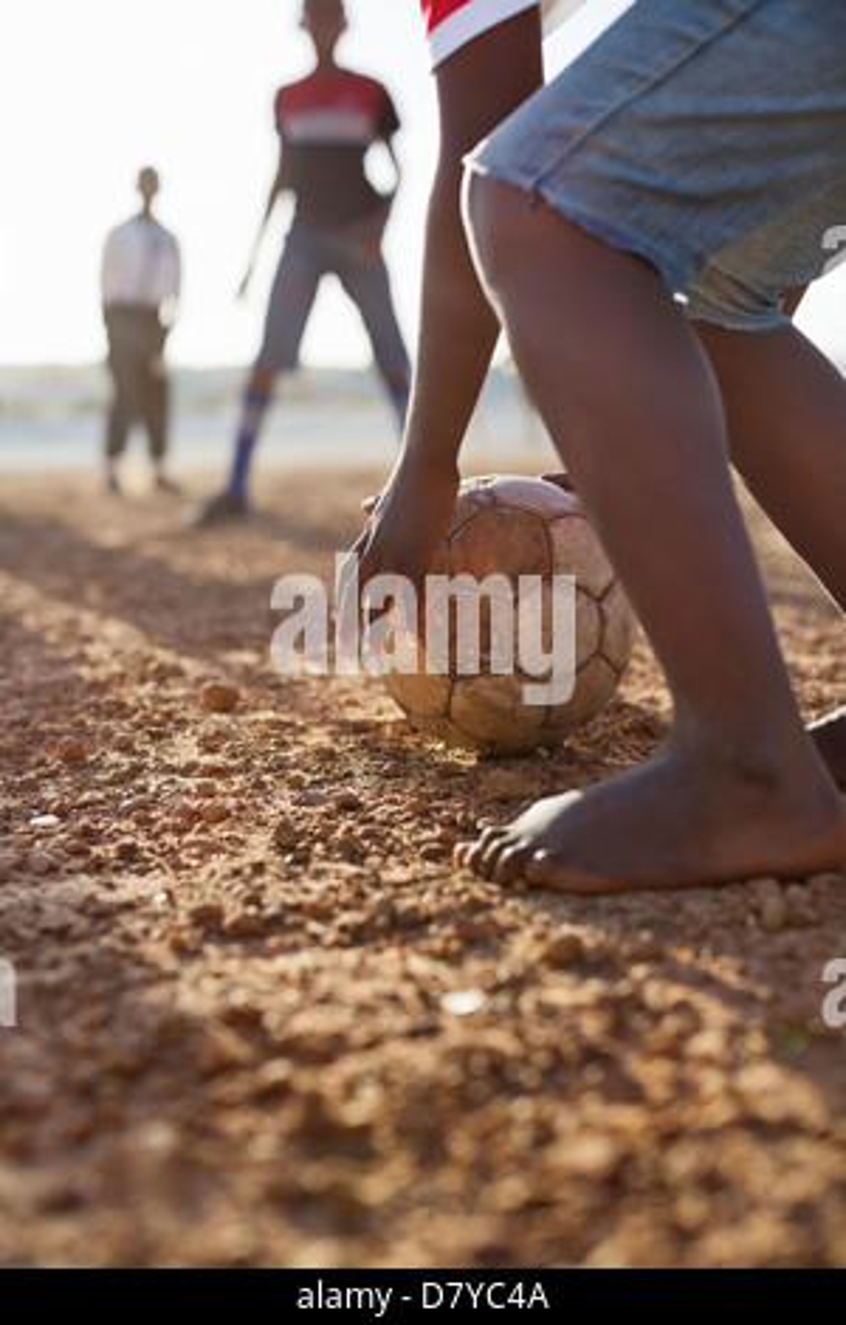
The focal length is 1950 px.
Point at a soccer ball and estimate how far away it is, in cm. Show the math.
Location: (514, 553)
Opposite edges: (480, 754), (554, 483)
Size in the image = sqrt((554 - 480)**2 + (754 - 483)**2) = 281 px
Real size ~ 22.0 cm
Distance from the camera = focal length * real size / size in the image = 1950 * 22.0 / 281 = 152.7 cm
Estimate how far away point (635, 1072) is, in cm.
117.7
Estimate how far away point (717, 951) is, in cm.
125.6
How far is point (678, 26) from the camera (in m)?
1.236
